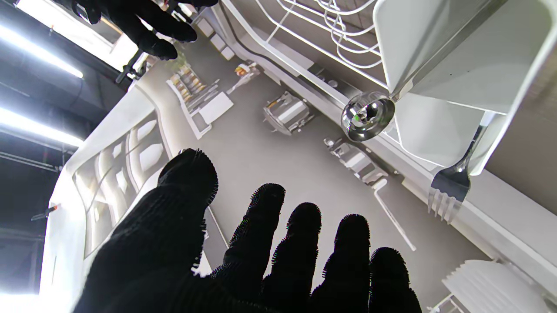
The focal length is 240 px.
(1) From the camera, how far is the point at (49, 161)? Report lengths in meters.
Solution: Close to 2.778 m.
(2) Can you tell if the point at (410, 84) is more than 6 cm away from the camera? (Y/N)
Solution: Y
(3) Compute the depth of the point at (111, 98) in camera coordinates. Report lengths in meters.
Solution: 3.805 m or so.
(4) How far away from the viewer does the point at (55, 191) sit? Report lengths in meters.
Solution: Depth: 1.045 m.
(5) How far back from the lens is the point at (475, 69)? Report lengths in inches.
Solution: 4.8 in, roughly.
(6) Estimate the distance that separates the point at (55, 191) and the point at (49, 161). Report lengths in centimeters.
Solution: Just about 241.4 cm.
